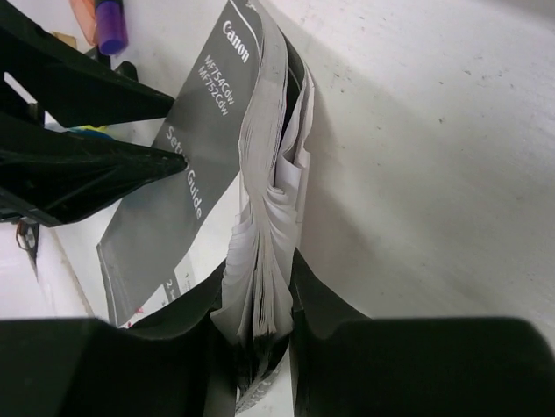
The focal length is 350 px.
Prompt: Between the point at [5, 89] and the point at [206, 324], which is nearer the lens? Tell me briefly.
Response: The point at [206, 324] is closer to the camera.

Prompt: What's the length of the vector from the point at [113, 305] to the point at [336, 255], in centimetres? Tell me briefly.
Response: 26.2 cm or so.

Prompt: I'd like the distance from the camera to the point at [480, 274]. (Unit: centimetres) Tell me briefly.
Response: The point at [480, 274] sits about 11.8 cm away.

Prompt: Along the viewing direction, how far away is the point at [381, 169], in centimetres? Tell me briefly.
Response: Looks like 14.0 cm.

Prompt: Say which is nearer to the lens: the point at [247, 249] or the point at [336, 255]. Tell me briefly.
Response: The nearer one is the point at [247, 249].

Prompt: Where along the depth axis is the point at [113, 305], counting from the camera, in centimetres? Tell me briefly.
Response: Roughly 33.0 cm from the viewpoint.

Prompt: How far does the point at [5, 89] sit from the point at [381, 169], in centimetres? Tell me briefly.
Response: Estimated: 19.5 cm.

